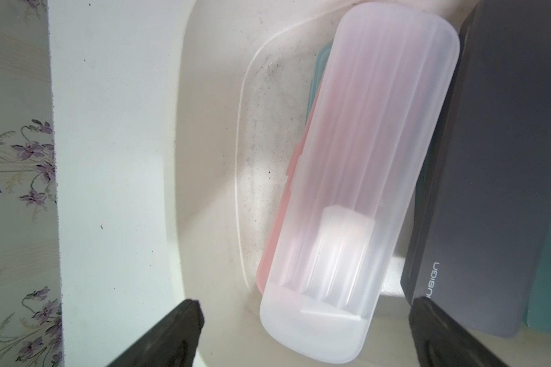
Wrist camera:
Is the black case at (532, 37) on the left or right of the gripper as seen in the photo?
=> right
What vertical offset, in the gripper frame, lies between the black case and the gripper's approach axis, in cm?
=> 10.1 cm up
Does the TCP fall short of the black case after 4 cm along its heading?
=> yep
